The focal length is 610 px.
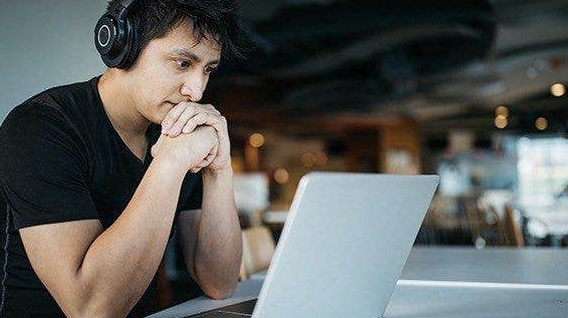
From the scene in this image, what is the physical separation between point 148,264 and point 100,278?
0.09 metres

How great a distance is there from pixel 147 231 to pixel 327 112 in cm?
1290

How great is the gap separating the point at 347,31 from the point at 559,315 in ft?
20.1

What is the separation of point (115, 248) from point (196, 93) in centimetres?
42

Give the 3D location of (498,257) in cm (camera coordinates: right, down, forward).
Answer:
(75, 34, 214)

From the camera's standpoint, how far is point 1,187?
1170 millimetres

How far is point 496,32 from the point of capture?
7.43 meters

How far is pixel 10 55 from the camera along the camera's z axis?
115 inches

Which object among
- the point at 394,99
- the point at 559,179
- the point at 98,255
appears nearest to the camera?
the point at 98,255

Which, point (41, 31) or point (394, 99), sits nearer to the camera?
point (41, 31)

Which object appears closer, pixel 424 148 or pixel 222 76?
pixel 222 76

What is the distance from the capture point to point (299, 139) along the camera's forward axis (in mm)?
20310

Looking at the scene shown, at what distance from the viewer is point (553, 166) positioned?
1512 cm

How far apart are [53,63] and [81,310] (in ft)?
7.00

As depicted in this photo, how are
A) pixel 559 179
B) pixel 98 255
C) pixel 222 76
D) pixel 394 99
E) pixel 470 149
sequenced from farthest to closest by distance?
pixel 470 149 > pixel 559 179 > pixel 394 99 > pixel 222 76 > pixel 98 255

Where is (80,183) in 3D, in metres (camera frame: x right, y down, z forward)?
(-0.40, 0.05, 1.18)

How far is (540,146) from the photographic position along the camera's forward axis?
16.2 m

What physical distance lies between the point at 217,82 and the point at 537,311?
9.16 meters

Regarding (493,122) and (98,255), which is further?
(493,122)

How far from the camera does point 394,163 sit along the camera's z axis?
1677 centimetres

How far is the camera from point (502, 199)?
31.7 ft

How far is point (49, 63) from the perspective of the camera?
115 inches

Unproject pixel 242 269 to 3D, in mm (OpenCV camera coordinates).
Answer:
(-138, 365, 2010)
